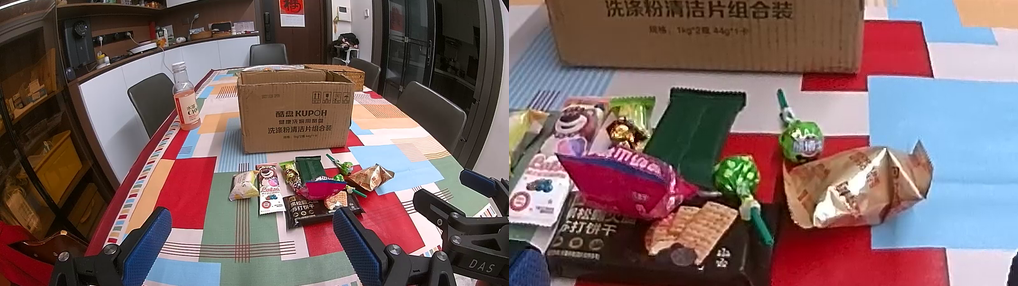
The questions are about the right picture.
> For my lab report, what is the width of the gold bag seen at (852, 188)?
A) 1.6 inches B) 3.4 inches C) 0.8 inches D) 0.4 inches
A
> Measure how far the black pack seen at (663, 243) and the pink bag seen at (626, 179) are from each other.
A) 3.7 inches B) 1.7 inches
B
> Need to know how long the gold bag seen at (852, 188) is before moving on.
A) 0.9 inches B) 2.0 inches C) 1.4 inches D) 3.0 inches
D
